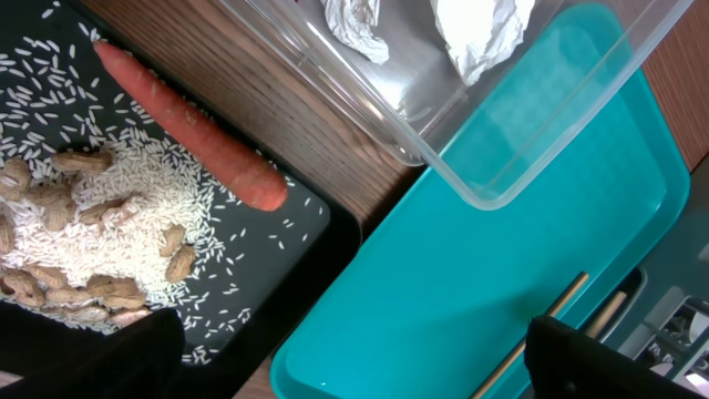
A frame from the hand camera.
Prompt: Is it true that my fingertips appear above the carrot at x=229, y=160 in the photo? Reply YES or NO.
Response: NO.

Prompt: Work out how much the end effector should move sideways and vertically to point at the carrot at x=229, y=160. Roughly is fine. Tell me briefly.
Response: Move 7cm to the left and 0cm up.

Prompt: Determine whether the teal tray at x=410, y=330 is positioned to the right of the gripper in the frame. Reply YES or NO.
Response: YES

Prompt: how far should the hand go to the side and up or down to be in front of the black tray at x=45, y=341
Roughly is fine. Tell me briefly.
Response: Move the gripper 20cm to the left and 11cm down.

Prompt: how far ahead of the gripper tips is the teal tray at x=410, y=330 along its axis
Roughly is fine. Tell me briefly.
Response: I'd say 18cm.

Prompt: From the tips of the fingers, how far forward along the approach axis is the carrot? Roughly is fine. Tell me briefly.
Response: About 13cm, forward only.

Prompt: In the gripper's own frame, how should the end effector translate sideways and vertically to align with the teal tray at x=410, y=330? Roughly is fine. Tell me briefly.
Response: Go 5cm to the right and 19cm down.

